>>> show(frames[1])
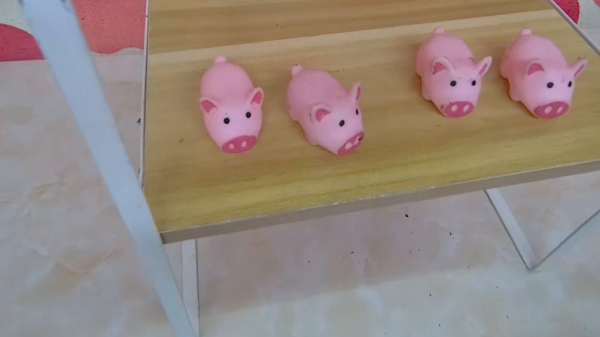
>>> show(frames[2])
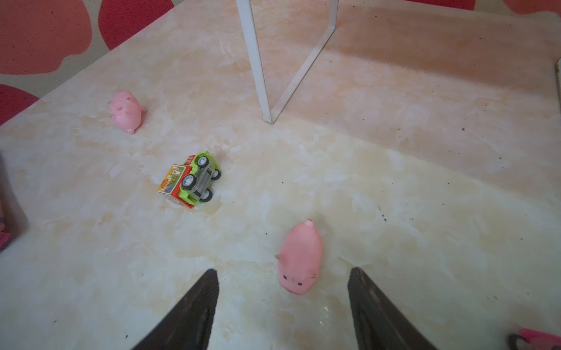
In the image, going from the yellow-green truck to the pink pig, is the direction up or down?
down
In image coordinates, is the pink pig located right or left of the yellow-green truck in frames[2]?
right
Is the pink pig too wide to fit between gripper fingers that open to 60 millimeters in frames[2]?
No.
